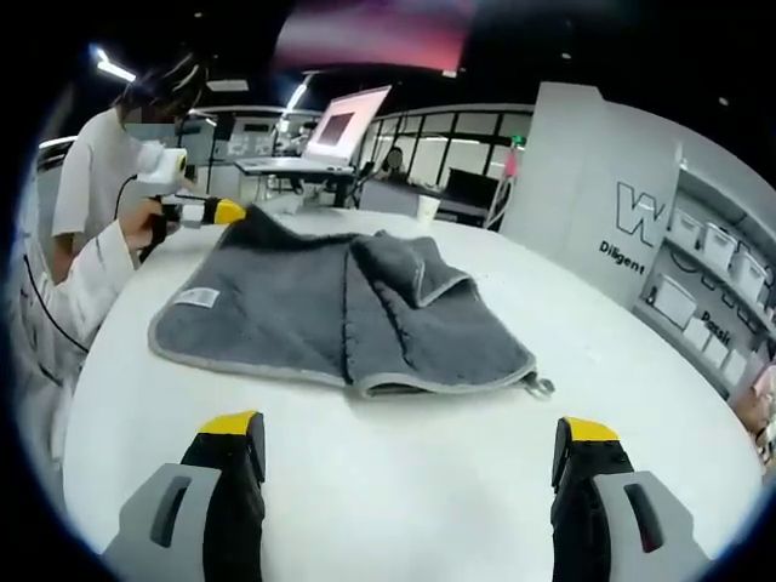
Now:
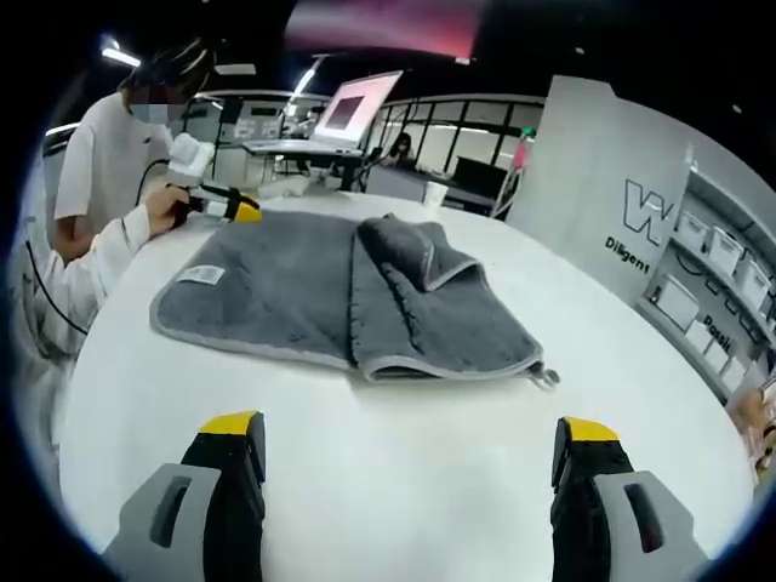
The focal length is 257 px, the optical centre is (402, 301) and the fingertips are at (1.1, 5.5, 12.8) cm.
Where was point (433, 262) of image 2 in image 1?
[424, 278]
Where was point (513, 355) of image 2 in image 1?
[506, 367]
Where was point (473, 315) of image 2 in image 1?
[466, 329]
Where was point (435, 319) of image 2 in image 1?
[428, 335]
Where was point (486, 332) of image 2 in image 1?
[479, 346]
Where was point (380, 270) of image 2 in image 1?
[373, 289]
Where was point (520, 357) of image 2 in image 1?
[514, 369]
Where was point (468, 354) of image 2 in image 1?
[462, 368]
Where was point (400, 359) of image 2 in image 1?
[394, 376]
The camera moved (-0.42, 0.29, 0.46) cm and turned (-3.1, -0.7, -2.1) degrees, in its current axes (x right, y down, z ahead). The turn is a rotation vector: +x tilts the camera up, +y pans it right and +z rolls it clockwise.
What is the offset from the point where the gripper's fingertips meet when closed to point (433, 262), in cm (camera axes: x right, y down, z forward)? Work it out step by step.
Match in image 1: (424, 278)
Lens distortion: small
With the camera's turn undone = (424, 278) rotated by (3.1, 0.7, 2.1) degrees = (428, 265)
Shift in x = 428 - 433 = -5 px, too small to triangulate
Depth by eye ≈ 24.0 cm
Right of the camera = (x - centre x) · depth / focal length = (433 - 402) · 24.0 / 257 = 2.9 cm
Down from the camera = (y - centre y) · depth / focal length = (262 - 301) · 24.0 / 257 = -3.6 cm
Offset = (right, down, depth) - fingertips = (2.9, -3.6, 24.0) - (1.1, 5.5, 12.8) = (1.8, -9.1, 11.2) cm
Between the fingers? no
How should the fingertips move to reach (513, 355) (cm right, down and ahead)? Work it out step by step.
Match in image 1: (506, 367)
Lens distortion: small
With the camera's turn undone = (506, 367) rotated by (3.1, 0.7, 2.1) degrees = (506, 356)
Shift in x = 506 - 513 = -7 px, too small to triangulate
Depth by eye ≈ 20.3 cm
Right of the camera ≈ 9.5 cm
Down from the camera ≈ 4.7 cm
Offset = (right, down, depth) - fingertips = (9.5, 4.7, 20.3) - (1.1, 5.5, 12.8) = (8.4, -0.8, 7.5) cm
Between the fingers? no
